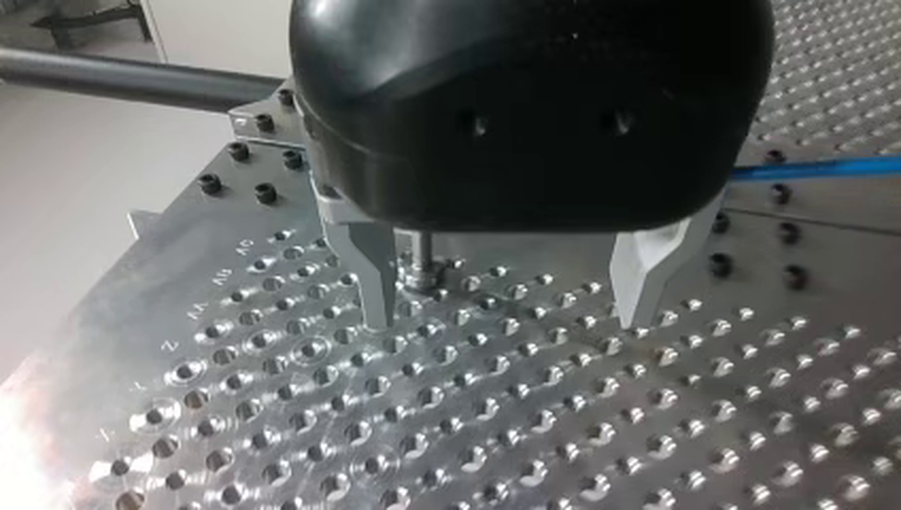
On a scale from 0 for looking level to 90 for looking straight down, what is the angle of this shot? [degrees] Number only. 42
